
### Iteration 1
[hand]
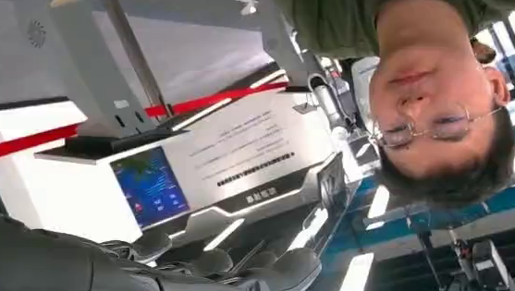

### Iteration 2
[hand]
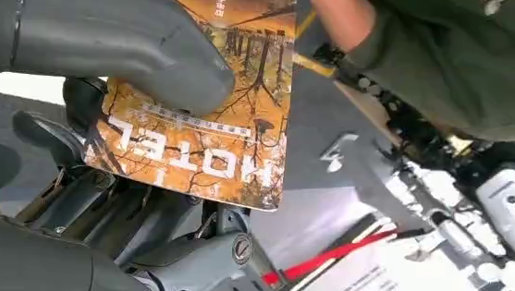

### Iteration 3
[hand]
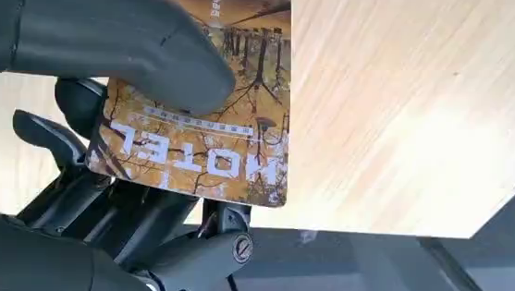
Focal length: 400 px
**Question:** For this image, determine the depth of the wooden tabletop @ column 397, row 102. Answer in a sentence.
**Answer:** It's roughly 35 centimeters from the lens.

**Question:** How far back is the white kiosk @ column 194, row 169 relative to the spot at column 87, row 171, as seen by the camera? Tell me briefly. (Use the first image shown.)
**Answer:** Something like 349 centimeters.

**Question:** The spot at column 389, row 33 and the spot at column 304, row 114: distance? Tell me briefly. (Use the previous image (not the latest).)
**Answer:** About 204 centimeters.

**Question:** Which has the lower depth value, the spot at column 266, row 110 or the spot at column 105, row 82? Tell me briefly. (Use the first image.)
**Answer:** Going with the spot at column 105, row 82.

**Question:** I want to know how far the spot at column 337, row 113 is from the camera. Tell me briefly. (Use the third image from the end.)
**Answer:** Depth: 202 centimeters.

